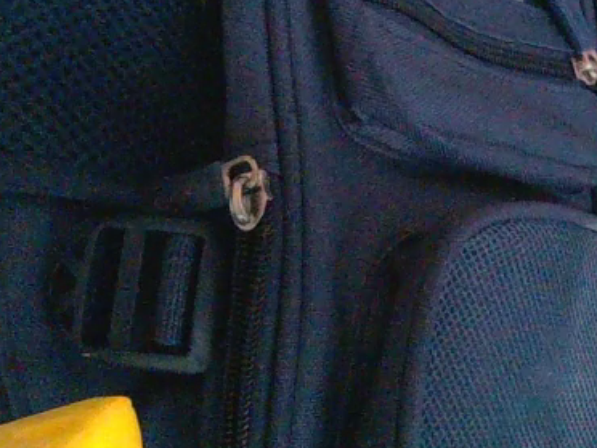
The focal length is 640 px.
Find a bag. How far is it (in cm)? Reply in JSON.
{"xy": [376, 207], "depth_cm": 15.9}
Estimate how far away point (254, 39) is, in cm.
14.8
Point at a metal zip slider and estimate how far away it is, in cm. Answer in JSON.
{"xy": [247, 183], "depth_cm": 13.7}
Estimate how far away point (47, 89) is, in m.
0.143
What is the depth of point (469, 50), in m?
0.183
